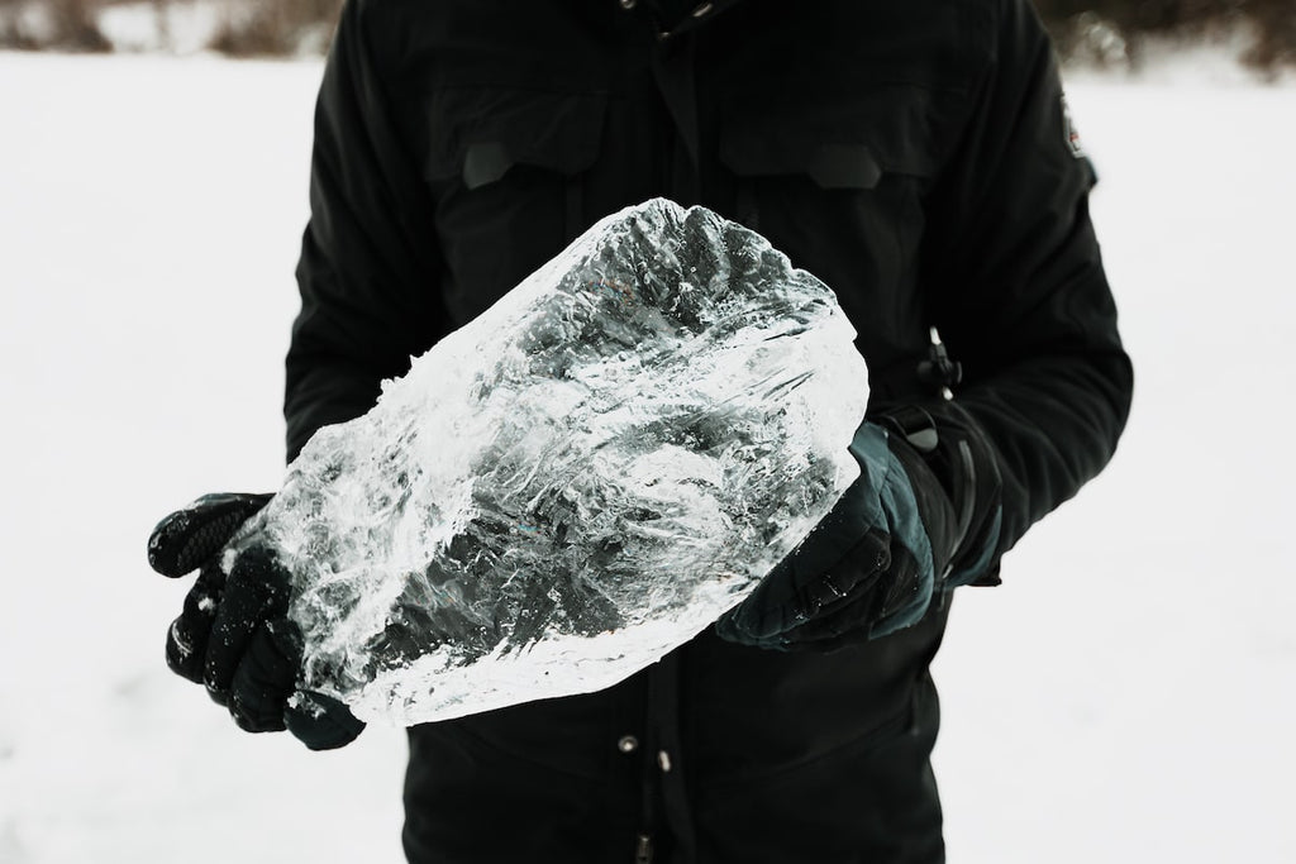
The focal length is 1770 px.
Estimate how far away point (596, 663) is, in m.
1.236
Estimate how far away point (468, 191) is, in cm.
144.0
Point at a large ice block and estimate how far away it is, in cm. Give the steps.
Pixel: (572, 475)
Endpoints: (303, 671), (830, 299)
Size in pixels = sqrt((830 - 303)^2 + (671 - 299)^2) = 645 px
Real size: about 44.0 cm
Distance = focal length * real size / size in pixels = 1770 * 44.0 / 645 = 120.7 cm
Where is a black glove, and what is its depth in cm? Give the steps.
Pixel: (884, 536)
Endpoints: (754, 645), (985, 438)
Size in pixels = sqrt((985 - 754)^2 + (645 - 438)^2) = 310 px
Real size: about 22.1 cm
Distance = focal length * real size / size in pixels = 1770 * 22.1 / 310 = 126.2 cm
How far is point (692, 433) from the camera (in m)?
1.184
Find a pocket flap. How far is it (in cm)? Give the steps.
Pixel: (510, 132)
Endpoints: (430, 139), (601, 124)
Size in pixels = sqrt((601 - 430)^2 + (139 - 124)^2) = 172 px
Real size: about 13.8 cm
Distance = focal length * real size / size in pixels = 1770 * 13.8 / 172 = 142.0 cm
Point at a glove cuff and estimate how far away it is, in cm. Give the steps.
Pixel: (952, 486)
Endpoints: (925, 402), (984, 583)
Size in pixels = sqrt((984 - 925)^2 + (583 - 402)^2) = 190 px
Real size: about 14.3 cm
Distance = focal length * real size / size in pixels = 1770 * 14.3 / 190 = 133.2 cm
